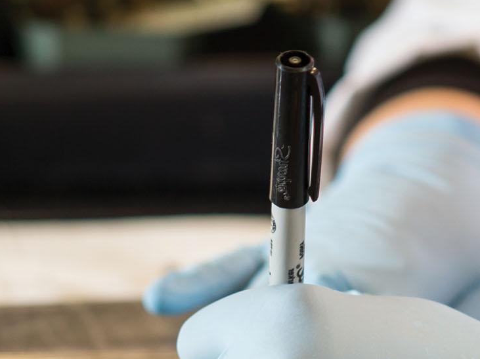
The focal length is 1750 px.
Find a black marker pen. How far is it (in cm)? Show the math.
Location: (293, 161)
Endpoints: (286, 282), (301, 50)
Apparent size = sqrt((301 - 286)^2 + (282 - 50)^2) = 232 px
Actual size: about 8.7 cm
Distance = focal length * actual size / apparent size = 1750 * 8.7 / 232 = 65.6 cm
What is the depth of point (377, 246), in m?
0.82
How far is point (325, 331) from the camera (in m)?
0.64
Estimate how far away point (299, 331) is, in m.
0.64
